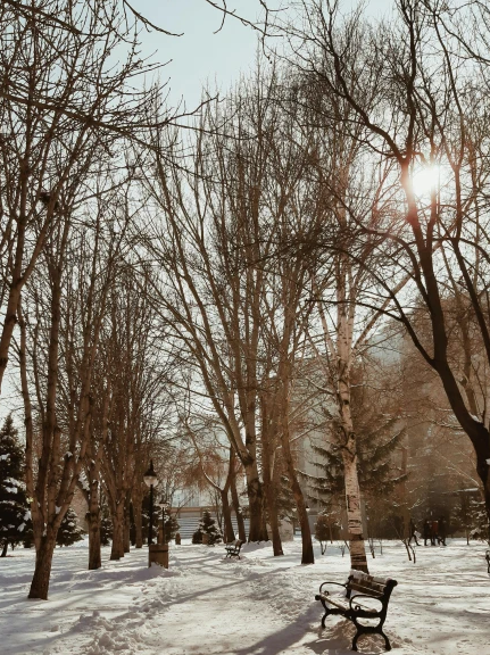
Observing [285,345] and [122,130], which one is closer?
[122,130]

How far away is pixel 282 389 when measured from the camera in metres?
17.9

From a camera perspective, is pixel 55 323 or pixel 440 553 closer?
pixel 55 323

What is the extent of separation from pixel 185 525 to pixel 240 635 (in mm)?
70311

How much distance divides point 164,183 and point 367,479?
924 inches

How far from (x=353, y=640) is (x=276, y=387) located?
35.6 feet

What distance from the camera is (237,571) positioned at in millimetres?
17938

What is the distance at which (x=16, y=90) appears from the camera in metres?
3.78

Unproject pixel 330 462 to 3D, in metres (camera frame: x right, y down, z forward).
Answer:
(5.07, 8.04, 39.89)

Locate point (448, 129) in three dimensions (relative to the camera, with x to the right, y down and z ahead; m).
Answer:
(2.94, -2.87, 9.81)

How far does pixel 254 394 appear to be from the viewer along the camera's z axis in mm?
21473

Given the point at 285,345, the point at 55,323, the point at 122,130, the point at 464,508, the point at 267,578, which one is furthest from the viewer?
the point at 464,508

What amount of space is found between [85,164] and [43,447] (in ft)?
18.7

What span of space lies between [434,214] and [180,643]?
19.6 feet

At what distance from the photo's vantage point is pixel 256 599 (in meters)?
11.9

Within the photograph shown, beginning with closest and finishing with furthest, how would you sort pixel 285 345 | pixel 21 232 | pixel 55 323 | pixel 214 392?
pixel 21 232 → pixel 55 323 → pixel 285 345 → pixel 214 392

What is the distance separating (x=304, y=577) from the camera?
1437cm

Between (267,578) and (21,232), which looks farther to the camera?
(267,578)

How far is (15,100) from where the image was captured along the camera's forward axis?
3.34 m

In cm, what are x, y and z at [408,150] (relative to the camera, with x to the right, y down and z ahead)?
(204, -220, 843)

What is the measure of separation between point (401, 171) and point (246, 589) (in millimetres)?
9110

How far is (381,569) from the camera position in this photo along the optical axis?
17.6m

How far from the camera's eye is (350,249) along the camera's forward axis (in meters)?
8.93
